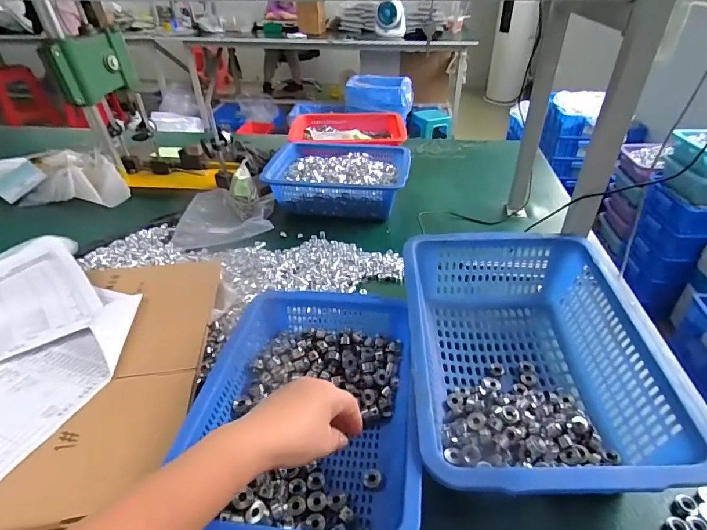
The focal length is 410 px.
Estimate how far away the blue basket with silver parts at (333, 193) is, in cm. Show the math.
Opposite edges: (260, 175), (406, 183)
Physical size ~ 34.6 cm
Size in the image = sqrt((406 - 260)**2 + (183 - 175)**2) = 146 px
Depth = focal length * physical size / size in the image = 410 * 34.6 / 146 = 97.2 cm
